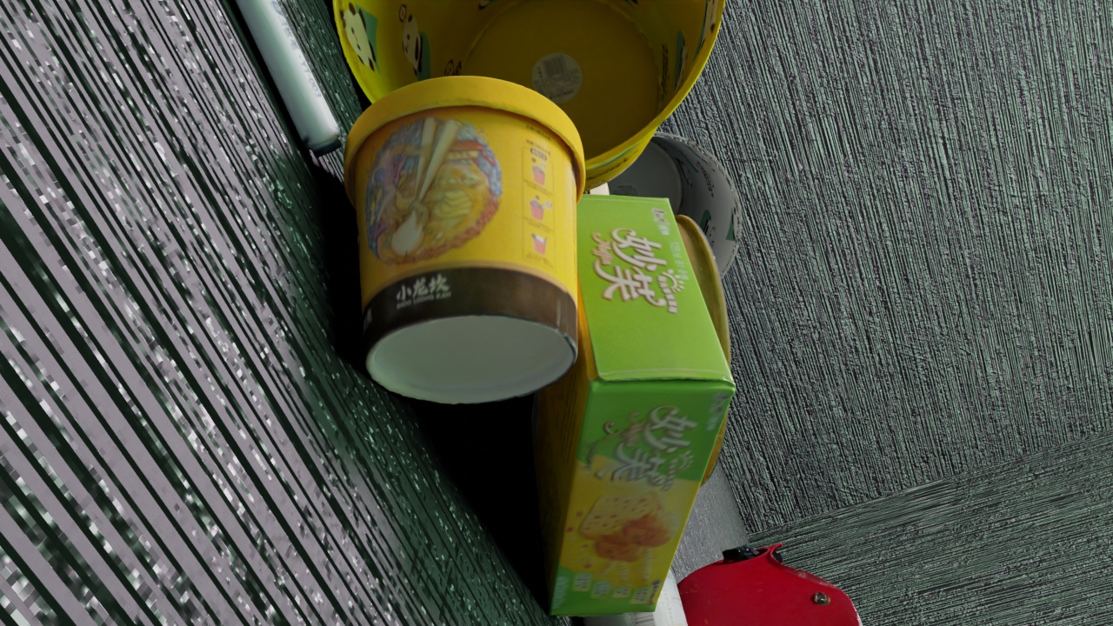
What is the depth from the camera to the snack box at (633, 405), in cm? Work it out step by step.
Opposite edges: (665, 198), (574, 615)
Actual size across the line of sight: about 25.2 cm
Size in pixels = sqrt((665 - 574)^2 + (615 - 198)^2) = 427 px
Focal length: about 800 px
Distance = focal length * actual size / size in pixels = 800 * 25.2 / 427 = 47.2 cm
